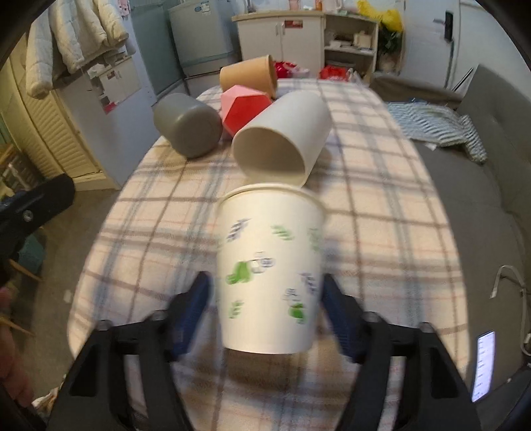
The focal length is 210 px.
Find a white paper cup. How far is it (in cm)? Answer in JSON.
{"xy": [269, 226], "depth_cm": 9.7}
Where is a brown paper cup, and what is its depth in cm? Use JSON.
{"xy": [257, 74], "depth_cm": 26.4}
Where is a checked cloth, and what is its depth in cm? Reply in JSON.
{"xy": [390, 250], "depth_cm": 14.7}
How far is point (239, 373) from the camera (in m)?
0.109
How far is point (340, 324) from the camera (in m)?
0.076
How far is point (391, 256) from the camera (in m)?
0.144
